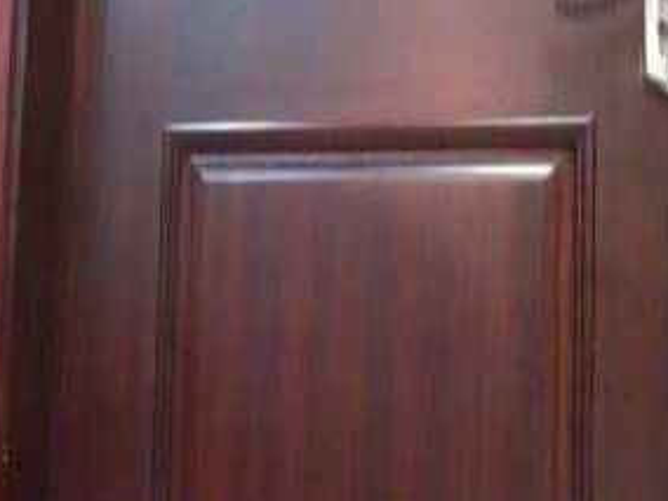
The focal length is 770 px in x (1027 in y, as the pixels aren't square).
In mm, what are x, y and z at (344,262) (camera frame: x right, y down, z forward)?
(9, 10, 811)

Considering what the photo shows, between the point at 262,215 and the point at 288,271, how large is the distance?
0.055 m

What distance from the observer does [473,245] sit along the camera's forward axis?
0.801 metres

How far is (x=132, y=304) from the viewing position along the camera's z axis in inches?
32.29

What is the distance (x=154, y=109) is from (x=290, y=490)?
1.142 ft

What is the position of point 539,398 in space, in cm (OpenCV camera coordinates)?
(20.4, 11.2, 77.4)

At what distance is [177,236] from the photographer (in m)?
0.830

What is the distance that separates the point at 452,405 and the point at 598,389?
142 mm

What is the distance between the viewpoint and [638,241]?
0.785 metres

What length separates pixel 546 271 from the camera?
0.790 metres

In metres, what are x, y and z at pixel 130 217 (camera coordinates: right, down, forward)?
(-0.226, -0.027, 0.834)

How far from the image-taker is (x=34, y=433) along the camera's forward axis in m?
0.760

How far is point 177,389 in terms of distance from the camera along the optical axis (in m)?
0.807

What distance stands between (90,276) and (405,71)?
1.242ft

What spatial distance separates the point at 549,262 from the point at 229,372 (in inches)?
13.38

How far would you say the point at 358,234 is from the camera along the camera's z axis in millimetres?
814

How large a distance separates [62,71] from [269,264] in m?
0.280

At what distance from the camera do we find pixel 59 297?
816 millimetres
